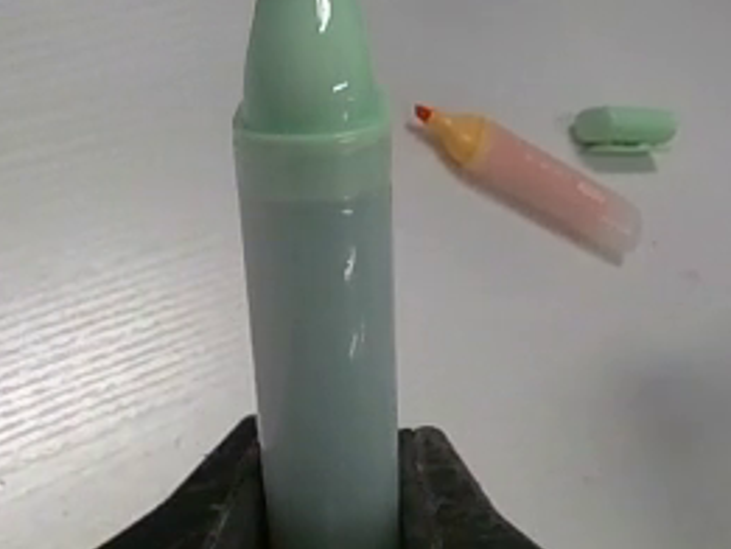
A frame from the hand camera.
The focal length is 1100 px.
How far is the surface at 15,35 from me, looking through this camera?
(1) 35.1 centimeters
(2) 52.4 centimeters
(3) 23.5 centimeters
1
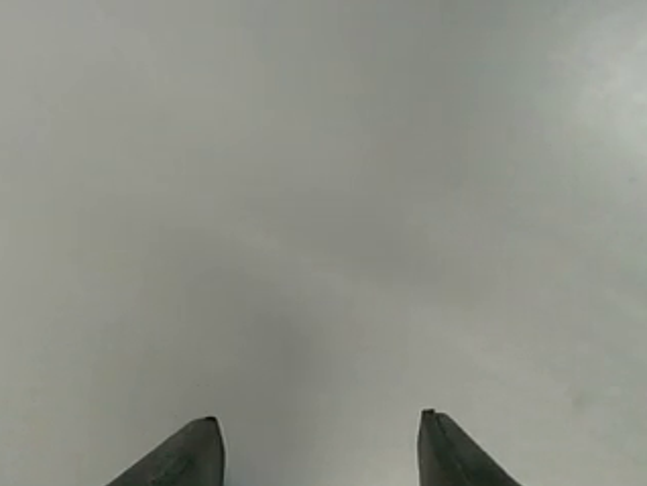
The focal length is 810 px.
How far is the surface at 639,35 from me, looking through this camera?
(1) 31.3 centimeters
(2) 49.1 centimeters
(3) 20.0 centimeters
3
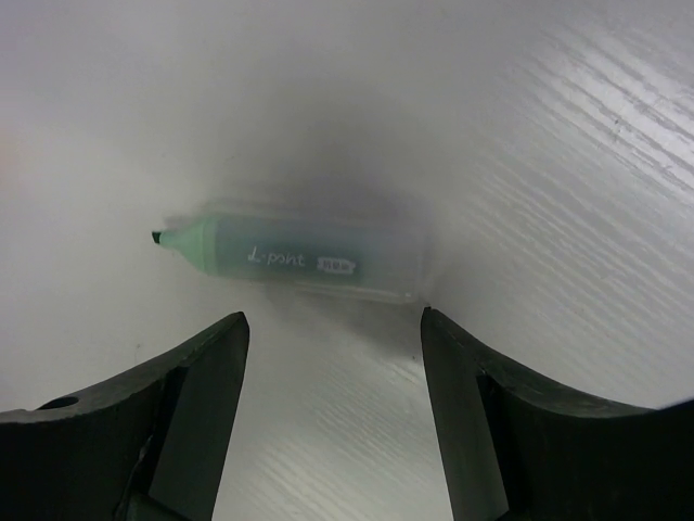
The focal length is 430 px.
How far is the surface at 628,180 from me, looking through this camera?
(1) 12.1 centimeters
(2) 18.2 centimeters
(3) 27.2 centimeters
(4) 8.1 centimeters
1
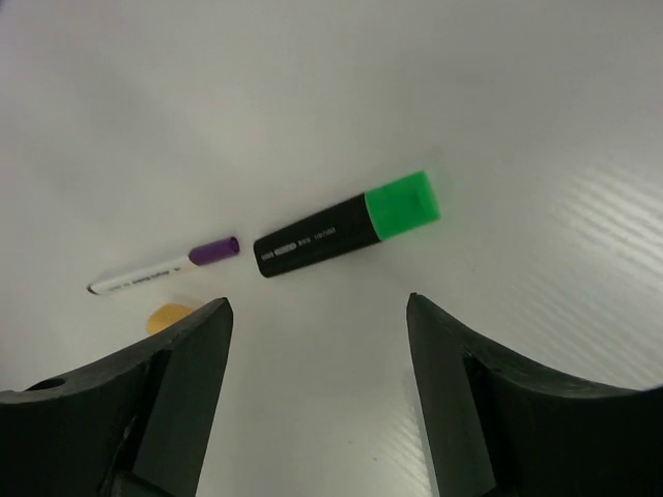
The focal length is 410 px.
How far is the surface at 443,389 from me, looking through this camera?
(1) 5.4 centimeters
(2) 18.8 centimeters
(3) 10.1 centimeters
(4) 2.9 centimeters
3
